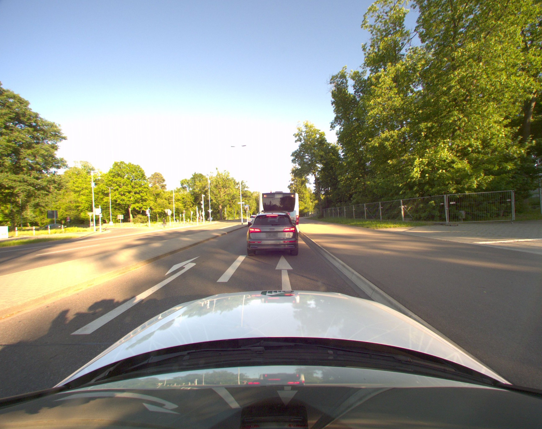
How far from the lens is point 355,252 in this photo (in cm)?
679

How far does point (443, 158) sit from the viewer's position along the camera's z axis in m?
15.7

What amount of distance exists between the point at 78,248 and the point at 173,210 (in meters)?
71.3

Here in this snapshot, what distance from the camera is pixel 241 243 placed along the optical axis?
1088 cm

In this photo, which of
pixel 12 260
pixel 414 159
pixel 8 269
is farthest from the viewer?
pixel 414 159

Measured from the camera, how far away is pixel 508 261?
4698mm

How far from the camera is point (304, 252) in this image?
26.6ft

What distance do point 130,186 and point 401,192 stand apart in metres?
77.3

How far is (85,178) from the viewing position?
7037 centimetres

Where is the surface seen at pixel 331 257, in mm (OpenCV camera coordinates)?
(1838, 1414, 6528)

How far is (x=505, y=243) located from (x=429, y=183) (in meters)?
11.2

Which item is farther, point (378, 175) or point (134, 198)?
point (134, 198)

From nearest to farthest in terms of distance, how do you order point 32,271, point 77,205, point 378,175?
point 32,271, point 378,175, point 77,205

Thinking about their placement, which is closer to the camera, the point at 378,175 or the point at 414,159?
the point at 414,159

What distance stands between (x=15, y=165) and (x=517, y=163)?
4986 centimetres

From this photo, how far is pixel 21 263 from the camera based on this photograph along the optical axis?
7.09 meters

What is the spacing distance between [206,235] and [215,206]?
217 ft

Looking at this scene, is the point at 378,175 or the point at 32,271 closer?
the point at 32,271

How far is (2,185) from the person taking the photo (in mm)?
24943

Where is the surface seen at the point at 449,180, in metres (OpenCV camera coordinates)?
(12.86, -2.34, 14.90)

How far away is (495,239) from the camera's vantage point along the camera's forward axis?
24.8 feet

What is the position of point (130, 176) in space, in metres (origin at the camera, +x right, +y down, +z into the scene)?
(-47.55, -11.83, 66.79)

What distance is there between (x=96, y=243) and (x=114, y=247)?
3966 millimetres
